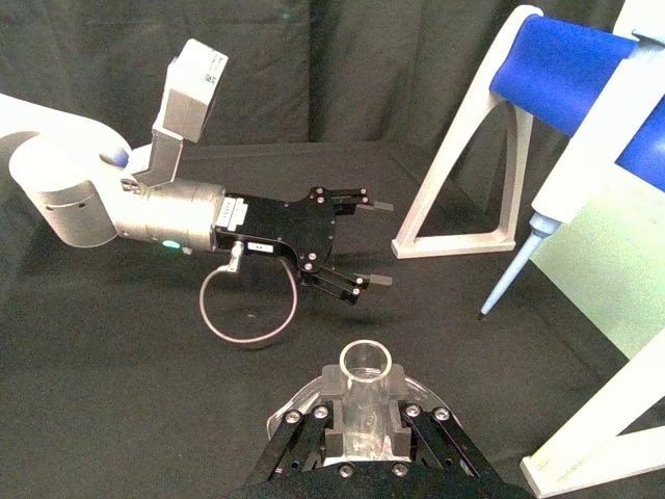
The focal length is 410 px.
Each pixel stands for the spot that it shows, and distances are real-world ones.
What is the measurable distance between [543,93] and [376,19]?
424 mm

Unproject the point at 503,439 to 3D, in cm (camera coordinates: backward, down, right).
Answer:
(-33.4, 15.5, 14.1)

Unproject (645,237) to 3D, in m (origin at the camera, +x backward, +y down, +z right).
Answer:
(-0.656, -0.021, 0.508)

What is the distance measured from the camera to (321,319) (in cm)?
41.6

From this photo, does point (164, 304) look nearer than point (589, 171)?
No

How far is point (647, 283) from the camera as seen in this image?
2.179ft

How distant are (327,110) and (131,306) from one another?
0.500 metres

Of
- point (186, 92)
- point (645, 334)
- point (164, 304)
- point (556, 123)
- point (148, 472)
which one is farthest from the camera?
point (645, 334)

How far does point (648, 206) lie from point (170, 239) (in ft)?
2.336

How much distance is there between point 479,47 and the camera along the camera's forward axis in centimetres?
69.1

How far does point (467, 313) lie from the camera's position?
0.442m

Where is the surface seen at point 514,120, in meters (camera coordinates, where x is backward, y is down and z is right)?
(-0.428, -0.137, 0.192)

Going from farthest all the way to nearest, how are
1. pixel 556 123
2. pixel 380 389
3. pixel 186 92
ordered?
pixel 556 123, pixel 186 92, pixel 380 389

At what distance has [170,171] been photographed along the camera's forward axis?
0.281m

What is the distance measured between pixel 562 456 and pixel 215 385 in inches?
10.53

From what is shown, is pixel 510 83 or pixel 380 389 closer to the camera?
pixel 380 389

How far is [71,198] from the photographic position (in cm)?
30.3

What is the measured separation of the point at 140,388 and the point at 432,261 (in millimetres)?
346

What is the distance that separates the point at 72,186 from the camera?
0.296 meters

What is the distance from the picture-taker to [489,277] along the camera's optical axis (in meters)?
0.492

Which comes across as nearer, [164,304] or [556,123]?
[556,123]

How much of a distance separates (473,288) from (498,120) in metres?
0.433

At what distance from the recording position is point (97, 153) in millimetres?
318
